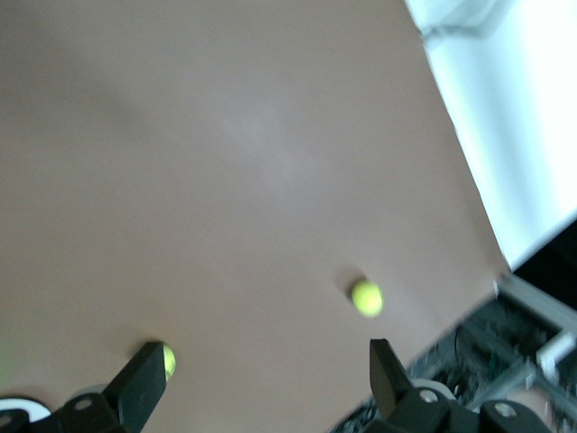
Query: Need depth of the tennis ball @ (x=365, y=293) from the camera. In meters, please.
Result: 0.755 m
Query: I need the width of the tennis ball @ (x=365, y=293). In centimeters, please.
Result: 6.5 cm
